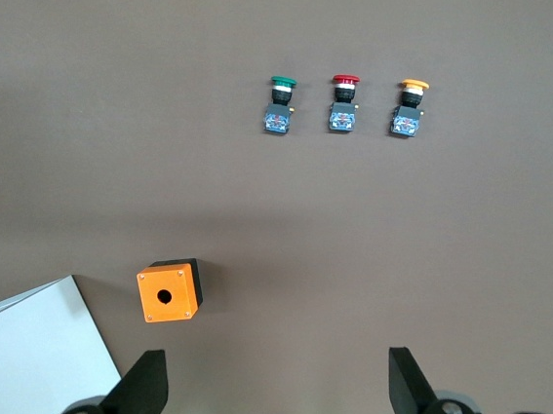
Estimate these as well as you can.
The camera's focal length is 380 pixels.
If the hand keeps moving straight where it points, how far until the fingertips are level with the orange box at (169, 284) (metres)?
0.388 metres in the pointing direction.
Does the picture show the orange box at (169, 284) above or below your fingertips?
In the picture, the orange box at (169, 284) is above the fingertips.
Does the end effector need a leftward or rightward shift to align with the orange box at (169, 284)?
Left.
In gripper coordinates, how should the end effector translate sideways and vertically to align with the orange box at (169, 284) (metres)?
Move 0.183 metres left and 0.085 metres down.
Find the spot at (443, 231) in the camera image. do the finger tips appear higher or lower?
The finger tips are lower in the camera image.
